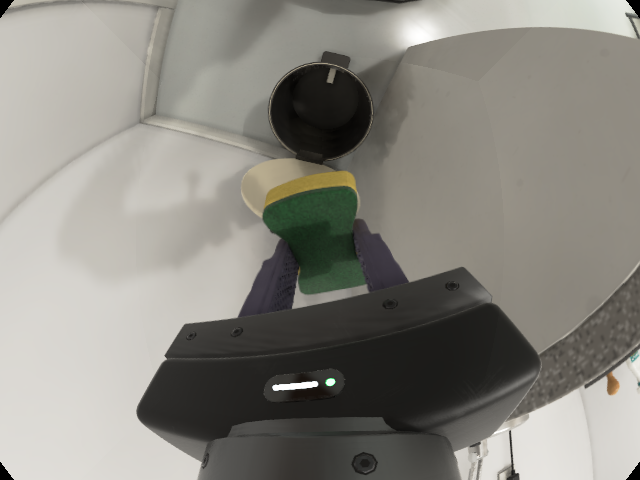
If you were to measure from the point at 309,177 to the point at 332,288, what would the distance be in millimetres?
96

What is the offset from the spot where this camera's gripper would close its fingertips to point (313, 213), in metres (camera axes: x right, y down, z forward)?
(-0.007, -0.018, -0.038)

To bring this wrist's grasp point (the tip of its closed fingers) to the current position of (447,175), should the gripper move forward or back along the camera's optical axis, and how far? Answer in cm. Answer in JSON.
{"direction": "forward", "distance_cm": 9.9}

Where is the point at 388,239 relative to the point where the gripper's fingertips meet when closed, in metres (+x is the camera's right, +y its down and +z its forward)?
(0.119, -0.002, 0.223)

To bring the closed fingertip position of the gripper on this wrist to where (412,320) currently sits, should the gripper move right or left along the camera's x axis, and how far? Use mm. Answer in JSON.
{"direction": "right", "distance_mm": 22}

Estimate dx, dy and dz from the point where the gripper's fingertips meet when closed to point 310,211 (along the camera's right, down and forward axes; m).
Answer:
(-0.009, -0.019, -0.039)

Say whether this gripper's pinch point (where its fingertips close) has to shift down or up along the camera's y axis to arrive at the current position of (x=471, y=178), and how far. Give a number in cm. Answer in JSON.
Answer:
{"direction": "up", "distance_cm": 7.5}

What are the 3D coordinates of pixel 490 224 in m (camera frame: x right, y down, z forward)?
(0.172, -0.016, 0.193)

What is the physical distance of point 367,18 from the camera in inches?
20.97

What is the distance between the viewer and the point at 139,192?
457mm

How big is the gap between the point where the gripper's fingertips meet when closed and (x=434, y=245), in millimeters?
171

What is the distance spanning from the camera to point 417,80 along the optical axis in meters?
0.457

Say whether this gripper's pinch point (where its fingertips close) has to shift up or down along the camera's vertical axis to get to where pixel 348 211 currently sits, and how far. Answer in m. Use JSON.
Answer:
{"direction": "up", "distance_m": 0.019}

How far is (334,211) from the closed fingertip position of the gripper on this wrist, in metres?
0.045

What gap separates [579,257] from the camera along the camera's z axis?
0.301 ft

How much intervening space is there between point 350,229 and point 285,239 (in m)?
0.044

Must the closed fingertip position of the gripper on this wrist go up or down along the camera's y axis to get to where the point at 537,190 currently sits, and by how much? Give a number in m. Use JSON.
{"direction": "up", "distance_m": 0.045}

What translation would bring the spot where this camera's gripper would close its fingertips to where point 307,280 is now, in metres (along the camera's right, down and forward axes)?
(-0.013, 0.032, 0.003)

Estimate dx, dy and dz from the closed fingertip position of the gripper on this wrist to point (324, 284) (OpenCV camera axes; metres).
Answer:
(0.001, 0.036, 0.009)

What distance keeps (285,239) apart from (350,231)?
0.044m
